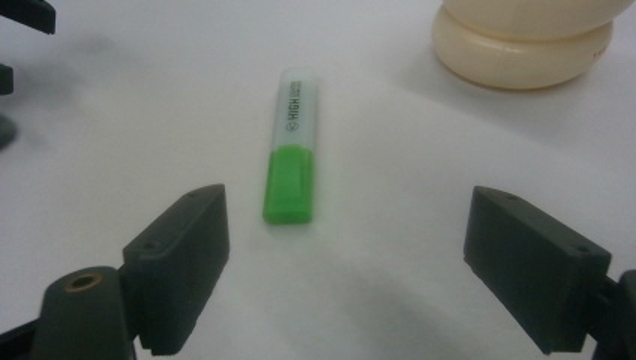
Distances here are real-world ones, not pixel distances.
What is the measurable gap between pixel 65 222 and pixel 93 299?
16.7 cm

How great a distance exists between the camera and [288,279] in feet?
0.49

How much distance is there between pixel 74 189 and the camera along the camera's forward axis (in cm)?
20.0

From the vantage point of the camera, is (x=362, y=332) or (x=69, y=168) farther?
(x=69, y=168)

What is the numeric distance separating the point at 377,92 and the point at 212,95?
0.12m

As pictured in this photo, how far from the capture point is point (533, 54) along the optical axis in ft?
0.60

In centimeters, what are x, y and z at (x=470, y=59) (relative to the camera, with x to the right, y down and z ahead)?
(9.5, -7.5, 20.1)

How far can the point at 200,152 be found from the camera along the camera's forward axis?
207 millimetres

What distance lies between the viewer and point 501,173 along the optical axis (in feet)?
0.56

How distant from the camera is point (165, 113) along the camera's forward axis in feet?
0.77

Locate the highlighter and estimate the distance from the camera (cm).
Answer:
(290,147), 18.3 cm

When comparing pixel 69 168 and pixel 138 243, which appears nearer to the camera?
pixel 138 243

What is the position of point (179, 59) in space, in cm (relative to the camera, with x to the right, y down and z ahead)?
(-12.0, -10.4, 28.1)

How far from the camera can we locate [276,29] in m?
0.29

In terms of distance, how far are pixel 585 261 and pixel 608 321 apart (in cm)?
1.1

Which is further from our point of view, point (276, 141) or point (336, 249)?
point (276, 141)

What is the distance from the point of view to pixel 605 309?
0.06 metres

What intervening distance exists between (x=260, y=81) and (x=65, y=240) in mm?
159

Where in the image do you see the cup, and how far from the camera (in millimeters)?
[525,38], 178 millimeters
